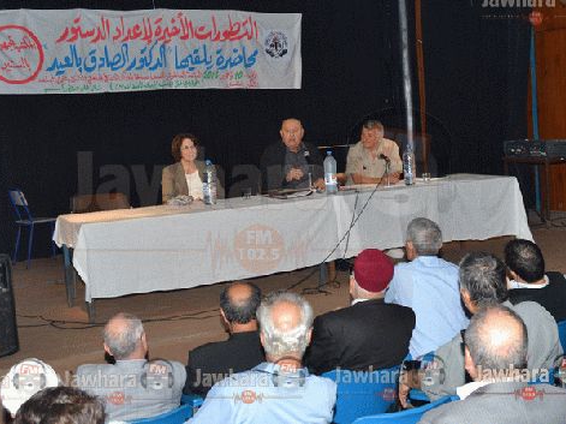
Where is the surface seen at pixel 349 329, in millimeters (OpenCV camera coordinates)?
(217, 387, 2699)

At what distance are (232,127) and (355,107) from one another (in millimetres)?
1520

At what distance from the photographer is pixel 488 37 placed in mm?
9448

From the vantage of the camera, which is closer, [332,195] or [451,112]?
[332,195]

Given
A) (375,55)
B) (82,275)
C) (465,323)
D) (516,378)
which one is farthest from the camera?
(375,55)

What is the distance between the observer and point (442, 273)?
3.34 metres

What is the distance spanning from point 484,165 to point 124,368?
26.1ft

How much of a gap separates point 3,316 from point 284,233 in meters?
1.90

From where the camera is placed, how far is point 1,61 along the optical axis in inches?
283

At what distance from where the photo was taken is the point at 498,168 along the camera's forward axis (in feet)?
32.3

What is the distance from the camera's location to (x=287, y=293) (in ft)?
7.72

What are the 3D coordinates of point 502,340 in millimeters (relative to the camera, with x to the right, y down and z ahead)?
(497, 290, 1862)

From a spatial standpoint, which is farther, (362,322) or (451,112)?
(451,112)

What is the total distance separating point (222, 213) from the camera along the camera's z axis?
17.2 ft

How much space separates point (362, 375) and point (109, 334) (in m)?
0.76

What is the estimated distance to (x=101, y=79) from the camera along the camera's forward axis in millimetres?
7684

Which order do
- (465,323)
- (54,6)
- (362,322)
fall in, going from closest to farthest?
(362,322)
(465,323)
(54,6)

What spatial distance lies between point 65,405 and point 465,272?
5.25ft

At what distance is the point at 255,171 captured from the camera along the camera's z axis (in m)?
8.52

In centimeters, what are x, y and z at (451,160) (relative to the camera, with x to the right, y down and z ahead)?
(197, -60, 964)

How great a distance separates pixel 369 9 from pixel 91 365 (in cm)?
740

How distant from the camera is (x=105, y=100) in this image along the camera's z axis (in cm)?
781

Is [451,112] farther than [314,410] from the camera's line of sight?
Yes
